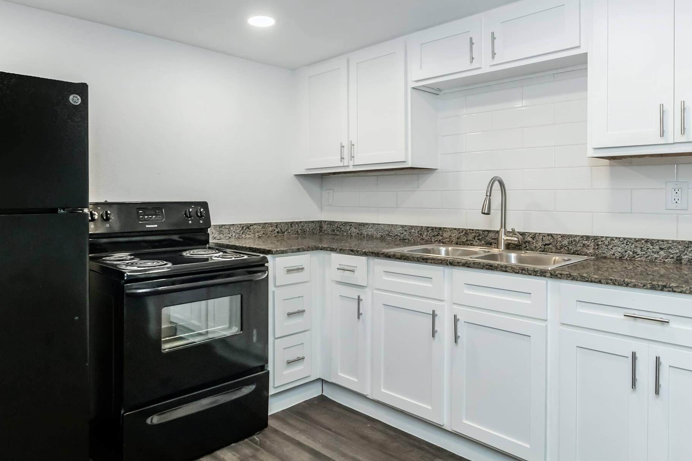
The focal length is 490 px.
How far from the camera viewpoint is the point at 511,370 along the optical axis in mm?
2178

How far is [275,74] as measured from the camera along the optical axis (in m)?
3.51

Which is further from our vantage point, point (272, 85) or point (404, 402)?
point (272, 85)

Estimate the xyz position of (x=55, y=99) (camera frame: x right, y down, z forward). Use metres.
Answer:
(-1.05, -0.47, 1.67)

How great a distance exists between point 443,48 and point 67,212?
205 cm

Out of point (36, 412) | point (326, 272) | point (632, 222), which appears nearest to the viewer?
point (36, 412)

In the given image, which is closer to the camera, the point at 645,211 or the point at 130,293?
the point at 130,293

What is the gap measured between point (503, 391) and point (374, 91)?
6.05 ft

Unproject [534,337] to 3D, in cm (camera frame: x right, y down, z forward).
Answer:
(77, 44, 210)

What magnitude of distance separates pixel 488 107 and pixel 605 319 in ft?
4.64

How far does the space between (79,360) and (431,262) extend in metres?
1.59

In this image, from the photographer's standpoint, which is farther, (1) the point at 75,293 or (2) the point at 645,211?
(2) the point at 645,211

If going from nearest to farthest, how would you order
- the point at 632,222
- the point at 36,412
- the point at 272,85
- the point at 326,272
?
the point at 36,412 < the point at 632,222 < the point at 326,272 < the point at 272,85

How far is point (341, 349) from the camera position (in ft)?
9.48

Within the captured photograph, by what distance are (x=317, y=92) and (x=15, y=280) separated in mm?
2352

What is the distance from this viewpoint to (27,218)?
1618mm

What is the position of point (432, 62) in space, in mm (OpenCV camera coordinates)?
(471, -935, 2752)

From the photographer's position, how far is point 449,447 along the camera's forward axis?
96.2 inches

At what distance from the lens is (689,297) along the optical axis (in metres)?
1.74

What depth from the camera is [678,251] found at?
2.26 metres

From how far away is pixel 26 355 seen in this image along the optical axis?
163 cm

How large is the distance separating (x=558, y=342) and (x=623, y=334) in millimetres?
237

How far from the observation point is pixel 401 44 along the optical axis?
2.88m
